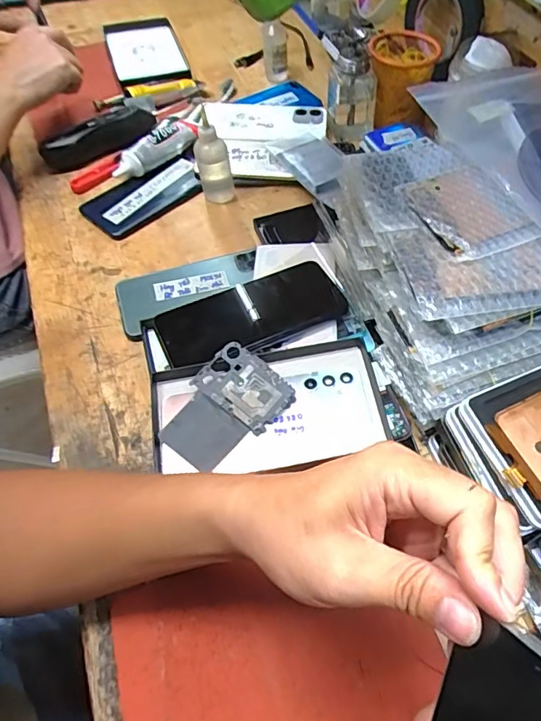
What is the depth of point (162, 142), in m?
0.60
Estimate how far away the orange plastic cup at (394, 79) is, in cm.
65.0
